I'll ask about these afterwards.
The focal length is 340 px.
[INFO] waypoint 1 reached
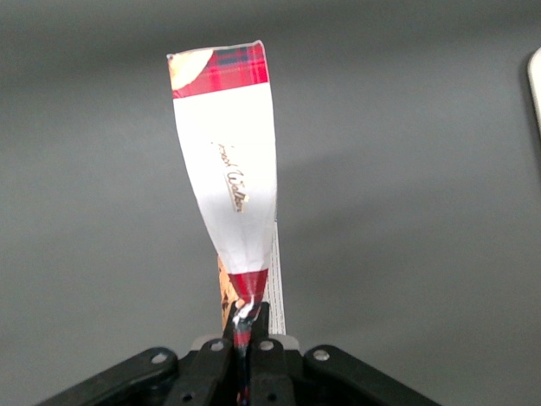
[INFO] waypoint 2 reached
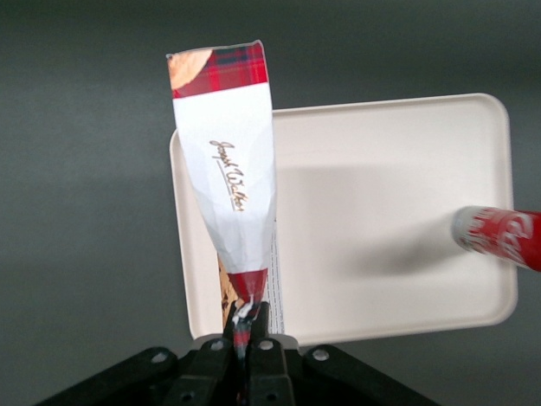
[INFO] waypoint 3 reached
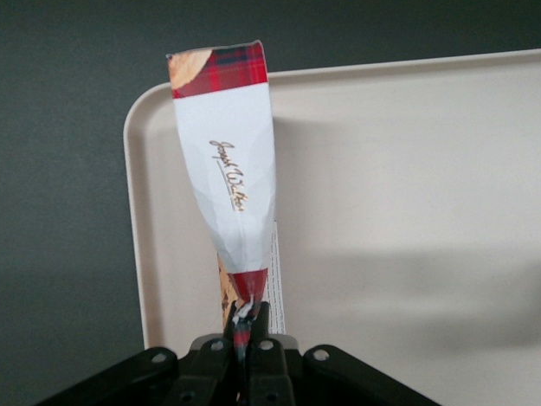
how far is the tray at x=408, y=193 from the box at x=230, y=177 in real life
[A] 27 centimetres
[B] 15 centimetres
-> [B]
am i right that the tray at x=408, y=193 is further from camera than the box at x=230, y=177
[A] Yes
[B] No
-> [A]
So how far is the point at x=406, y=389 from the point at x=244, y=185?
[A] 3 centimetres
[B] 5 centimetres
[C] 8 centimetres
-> [C]
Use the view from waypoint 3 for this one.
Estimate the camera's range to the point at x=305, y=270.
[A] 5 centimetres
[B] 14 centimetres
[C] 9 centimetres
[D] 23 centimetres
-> [D]
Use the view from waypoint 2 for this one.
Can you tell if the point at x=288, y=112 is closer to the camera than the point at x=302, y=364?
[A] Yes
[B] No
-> [B]
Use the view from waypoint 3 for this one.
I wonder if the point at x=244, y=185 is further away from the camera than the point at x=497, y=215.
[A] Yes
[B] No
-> [B]
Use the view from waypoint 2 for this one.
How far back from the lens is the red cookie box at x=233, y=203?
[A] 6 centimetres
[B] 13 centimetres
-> [B]
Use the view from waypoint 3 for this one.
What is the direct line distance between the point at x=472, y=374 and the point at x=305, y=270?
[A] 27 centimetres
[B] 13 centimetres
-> [B]
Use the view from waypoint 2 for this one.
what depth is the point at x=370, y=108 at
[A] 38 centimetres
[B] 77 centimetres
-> [A]
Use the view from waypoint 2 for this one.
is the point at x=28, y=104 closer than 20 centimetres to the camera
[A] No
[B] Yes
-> [A]
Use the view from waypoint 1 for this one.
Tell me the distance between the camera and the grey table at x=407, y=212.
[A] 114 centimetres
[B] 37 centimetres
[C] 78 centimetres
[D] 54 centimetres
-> [D]
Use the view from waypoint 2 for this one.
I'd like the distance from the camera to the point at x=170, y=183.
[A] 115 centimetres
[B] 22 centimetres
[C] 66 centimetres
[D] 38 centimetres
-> [D]
